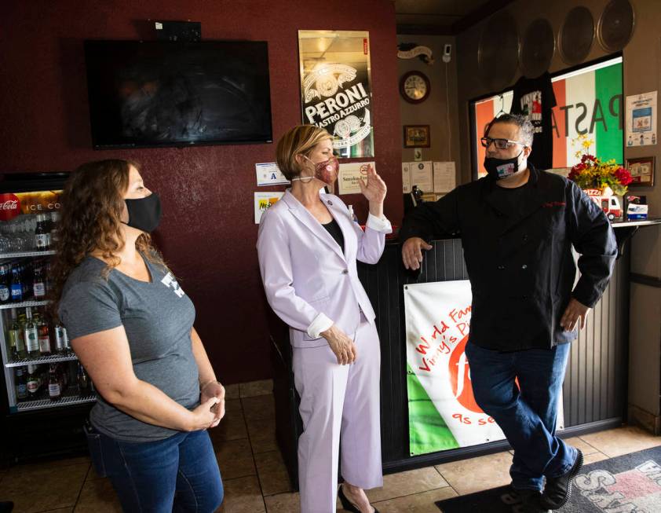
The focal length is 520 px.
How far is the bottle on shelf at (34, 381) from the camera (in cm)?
317.6
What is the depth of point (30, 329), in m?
3.109
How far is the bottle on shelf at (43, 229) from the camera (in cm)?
306.6
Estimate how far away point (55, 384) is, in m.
3.186
